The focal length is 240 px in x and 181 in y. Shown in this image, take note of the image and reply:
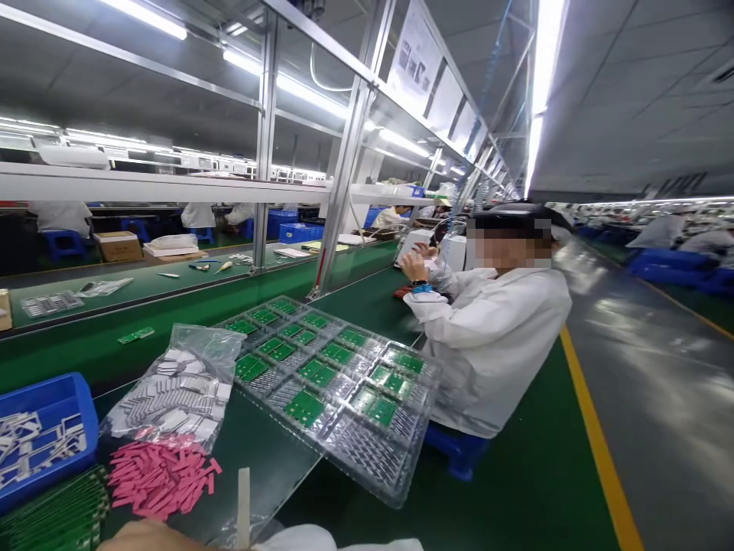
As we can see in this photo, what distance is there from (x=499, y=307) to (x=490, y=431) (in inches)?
26.38

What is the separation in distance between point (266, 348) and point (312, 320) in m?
0.196

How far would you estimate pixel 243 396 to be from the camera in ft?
1.369

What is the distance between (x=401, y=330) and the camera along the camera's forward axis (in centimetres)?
102.7

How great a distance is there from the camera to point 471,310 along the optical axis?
79.0 centimetres

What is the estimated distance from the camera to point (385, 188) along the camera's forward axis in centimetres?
105.4

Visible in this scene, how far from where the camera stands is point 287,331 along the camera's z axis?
0.628m

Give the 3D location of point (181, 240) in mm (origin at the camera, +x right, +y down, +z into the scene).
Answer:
(-1703, -448, 1843)

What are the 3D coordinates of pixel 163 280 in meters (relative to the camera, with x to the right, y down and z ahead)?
(-0.815, 0.034, 0.780)

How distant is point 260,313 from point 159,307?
0.328 m

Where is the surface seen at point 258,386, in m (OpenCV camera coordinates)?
(-0.211, 0.300, 0.444)

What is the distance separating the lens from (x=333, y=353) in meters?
0.607

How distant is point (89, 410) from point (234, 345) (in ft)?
0.848

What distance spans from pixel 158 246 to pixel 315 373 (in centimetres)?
225.2

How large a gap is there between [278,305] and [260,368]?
301mm

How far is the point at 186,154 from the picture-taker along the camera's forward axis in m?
3.411

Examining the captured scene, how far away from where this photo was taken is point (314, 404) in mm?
455

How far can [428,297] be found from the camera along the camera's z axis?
0.837 metres
